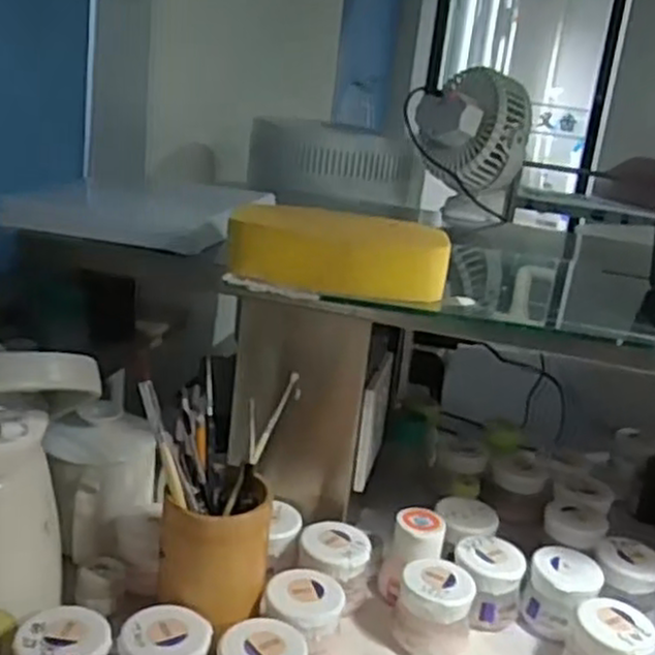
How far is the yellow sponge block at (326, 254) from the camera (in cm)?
47.4
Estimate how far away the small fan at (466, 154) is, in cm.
83.3
